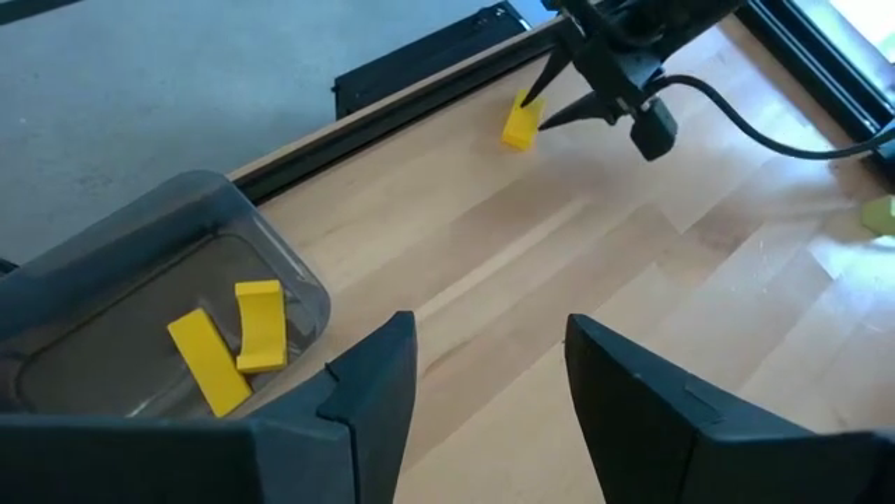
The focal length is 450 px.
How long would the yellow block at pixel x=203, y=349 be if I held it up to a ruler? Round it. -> 0.07 m.
